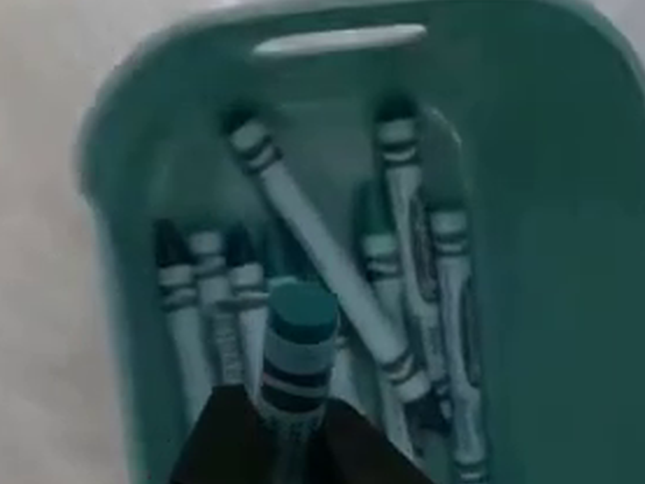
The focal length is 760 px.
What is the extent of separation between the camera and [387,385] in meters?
0.19

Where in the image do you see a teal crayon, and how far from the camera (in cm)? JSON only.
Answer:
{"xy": [294, 350], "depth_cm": 9.1}

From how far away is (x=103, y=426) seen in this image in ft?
0.58

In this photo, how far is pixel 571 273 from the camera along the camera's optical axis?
168 mm

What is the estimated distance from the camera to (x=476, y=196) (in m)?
0.20

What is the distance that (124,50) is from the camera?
175 mm

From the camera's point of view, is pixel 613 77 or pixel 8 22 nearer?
pixel 613 77

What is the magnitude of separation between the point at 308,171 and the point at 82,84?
0.188ft

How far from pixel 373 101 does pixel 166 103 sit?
0.169ft

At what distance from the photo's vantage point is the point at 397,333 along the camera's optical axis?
18.8cm

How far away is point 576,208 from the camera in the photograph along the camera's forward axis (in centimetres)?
16.5

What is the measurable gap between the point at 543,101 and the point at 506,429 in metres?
0.08

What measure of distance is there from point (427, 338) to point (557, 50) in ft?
0.24

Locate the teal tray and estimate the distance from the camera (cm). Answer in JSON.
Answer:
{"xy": [580, 233], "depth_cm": 16.4}

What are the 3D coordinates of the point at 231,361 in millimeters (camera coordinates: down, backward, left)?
(29, -180, 22)

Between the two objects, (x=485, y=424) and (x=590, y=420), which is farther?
(x=485, y=424)

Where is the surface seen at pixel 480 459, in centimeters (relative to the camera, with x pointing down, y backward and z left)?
(5.5, -19.2, -3.9)

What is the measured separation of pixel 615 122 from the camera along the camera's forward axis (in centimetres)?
14.9

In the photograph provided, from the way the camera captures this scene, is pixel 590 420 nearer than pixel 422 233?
Yes
